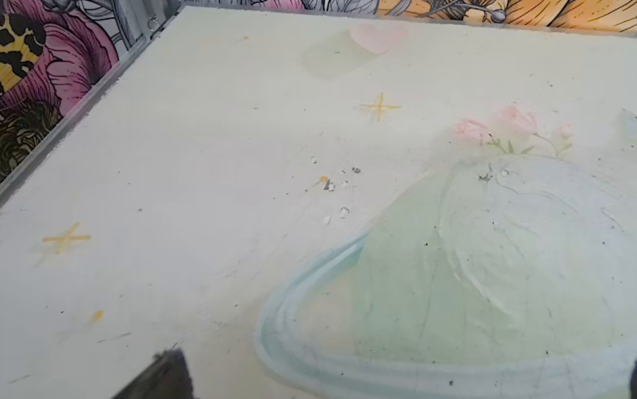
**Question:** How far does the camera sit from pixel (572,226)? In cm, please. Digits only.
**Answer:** 23

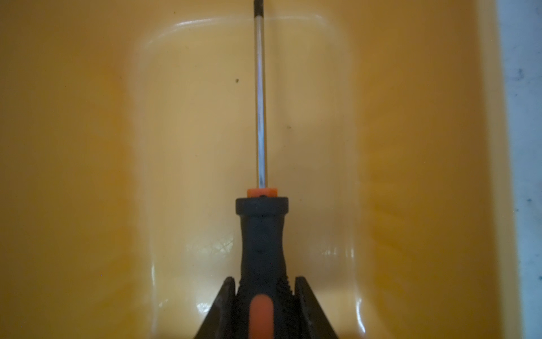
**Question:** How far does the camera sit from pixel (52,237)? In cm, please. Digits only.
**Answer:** 8

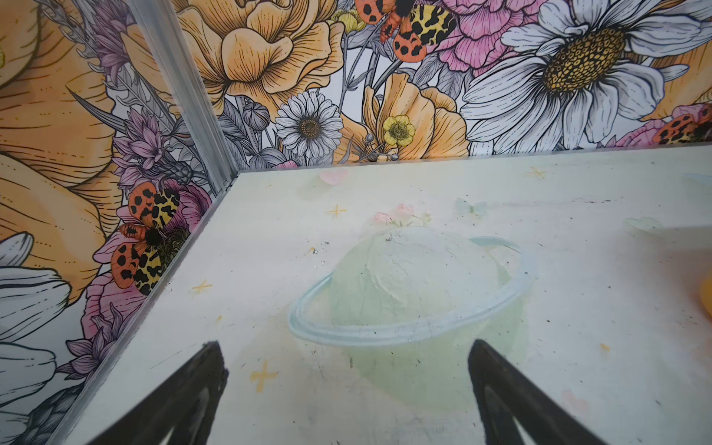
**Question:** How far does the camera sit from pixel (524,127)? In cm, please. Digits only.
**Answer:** 45

